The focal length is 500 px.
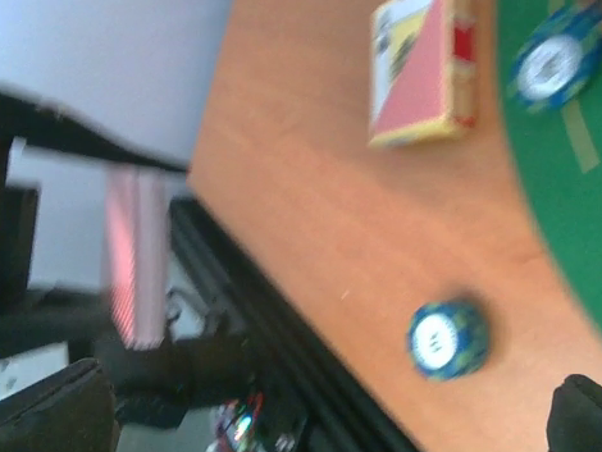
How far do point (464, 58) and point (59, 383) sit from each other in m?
0.258

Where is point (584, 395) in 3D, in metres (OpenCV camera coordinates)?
(0.047, 0.028, 0.080)

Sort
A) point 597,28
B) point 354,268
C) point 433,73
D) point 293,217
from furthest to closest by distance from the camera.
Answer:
1. point 293,217
2. point 354,268
3. point 433,73
4. point 597,28

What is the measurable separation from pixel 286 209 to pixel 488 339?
0.221m

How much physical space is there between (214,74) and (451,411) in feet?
1.531

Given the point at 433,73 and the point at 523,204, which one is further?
the point at 433,73

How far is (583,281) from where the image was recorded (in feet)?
0.703

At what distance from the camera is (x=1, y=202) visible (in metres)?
0.222

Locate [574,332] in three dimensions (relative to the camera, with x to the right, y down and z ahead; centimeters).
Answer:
(12.3, 4.8, 21.7)

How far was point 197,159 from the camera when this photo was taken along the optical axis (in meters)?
0.613

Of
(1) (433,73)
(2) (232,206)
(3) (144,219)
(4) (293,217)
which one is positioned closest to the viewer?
(3) (144,219)

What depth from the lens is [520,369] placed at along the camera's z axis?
9.38 inches

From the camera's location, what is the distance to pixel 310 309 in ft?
1.279

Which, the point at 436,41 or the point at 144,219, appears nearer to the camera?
the point at 144,219

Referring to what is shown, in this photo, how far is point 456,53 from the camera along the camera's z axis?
26.9 centimetres

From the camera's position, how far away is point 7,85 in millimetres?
541

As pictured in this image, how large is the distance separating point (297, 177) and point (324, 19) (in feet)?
0.430

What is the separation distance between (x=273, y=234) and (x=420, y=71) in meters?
0.210

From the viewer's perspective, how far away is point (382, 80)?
311 millimetres

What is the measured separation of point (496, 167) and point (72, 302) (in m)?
0.218

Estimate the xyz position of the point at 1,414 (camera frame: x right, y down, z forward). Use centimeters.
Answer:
(-4.0, 2.6, 7.0)

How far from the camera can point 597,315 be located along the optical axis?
208 mm

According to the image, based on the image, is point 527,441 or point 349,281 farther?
point 349,281
